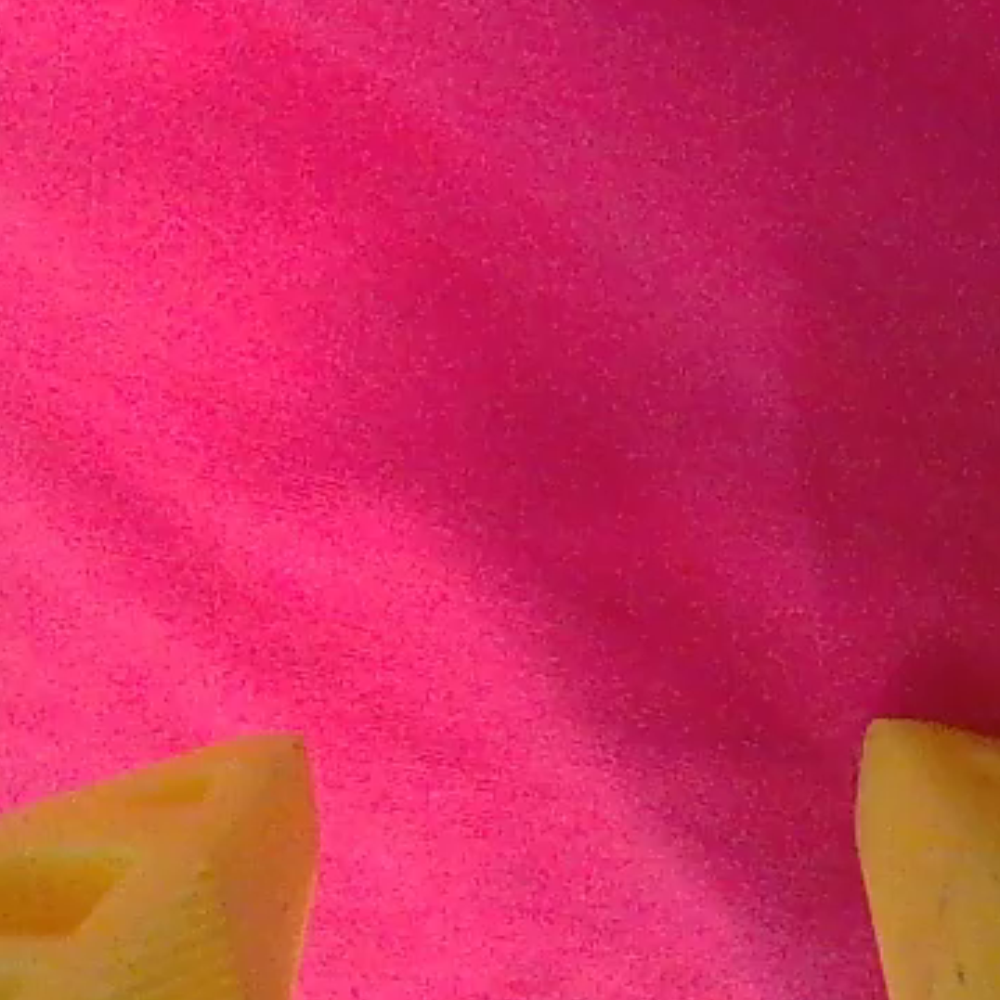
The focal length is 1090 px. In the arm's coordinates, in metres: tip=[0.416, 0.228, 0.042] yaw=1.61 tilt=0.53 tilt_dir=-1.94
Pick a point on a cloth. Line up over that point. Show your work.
Cloth: pixel (519, 201)
Going straight down, the gripper lands at: (673, 679)
Error right in the picture ≈ -0.015 m
Error up in the picture ≈ 0.048 m
Picture right, in the arm's axes = (cos(yaw), sin(yaw)) = (cos(1.61), sin(1.61)) = (-0.039, 0.999)
Picture up, in the arm's axes = (-sin(yaw), cos(yaw)) = (-0.999, -0.039)
Move = error right * picture right + error up * picture up = -0.015 * (-0.039, 0.999) + 0.048 * (-0.999, -0.039) = (-0.047, -0.017) m
Target = tip + move = (0.416, 0.228) + (-0.047, -0.017) = (0.369, 0.211) m
Distance to move = sqrt((-0.047)^2 + (-0.017)^2) = 0.050 m
Already lined up (within 0.02 m)? 0.050 >= 0.02, so no
